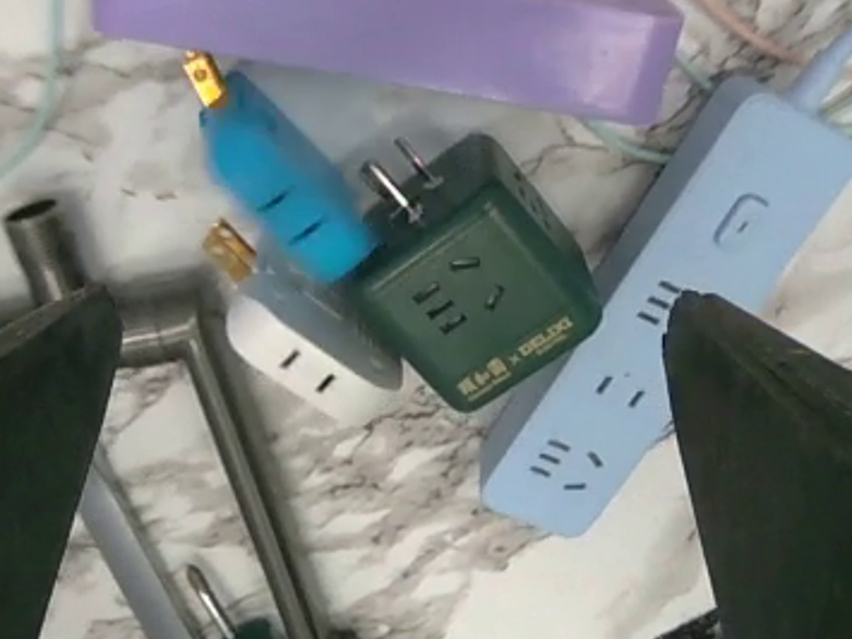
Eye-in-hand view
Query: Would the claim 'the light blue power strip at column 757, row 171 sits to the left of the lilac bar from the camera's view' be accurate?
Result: No.
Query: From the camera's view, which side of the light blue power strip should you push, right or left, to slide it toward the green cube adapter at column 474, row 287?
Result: Right.
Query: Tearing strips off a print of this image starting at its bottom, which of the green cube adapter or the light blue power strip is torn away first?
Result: The green cube adapter.
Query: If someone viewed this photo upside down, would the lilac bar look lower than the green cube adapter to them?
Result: Yes.
